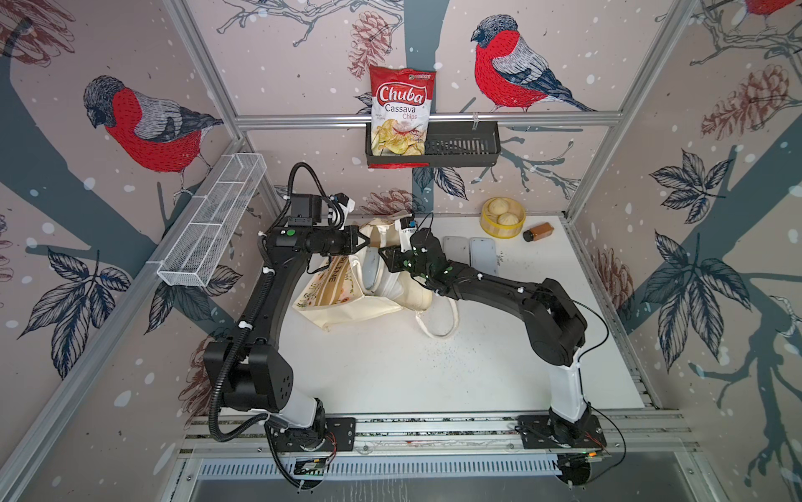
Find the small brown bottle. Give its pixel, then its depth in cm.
(545, 230), 114.0 cm
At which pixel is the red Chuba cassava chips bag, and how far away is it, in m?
(403, 98), 0.844 m
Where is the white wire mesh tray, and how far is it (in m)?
(192, 261), 0.707 m
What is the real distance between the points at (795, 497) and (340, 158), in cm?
131.7
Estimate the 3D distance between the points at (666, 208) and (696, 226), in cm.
8.9
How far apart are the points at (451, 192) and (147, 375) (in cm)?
103.4
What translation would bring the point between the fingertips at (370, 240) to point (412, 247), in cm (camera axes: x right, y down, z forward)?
11.0, 1.6, -9.3
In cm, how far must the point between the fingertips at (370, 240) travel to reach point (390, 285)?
18.4
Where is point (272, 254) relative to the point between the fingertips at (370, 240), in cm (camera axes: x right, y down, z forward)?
-13.9, 2.7, -26.2
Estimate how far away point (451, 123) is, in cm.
90.4
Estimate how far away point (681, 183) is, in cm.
74.8
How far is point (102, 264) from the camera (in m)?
0.566
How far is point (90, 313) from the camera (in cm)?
54.2
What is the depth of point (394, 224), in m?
0.816
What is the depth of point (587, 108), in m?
0.949
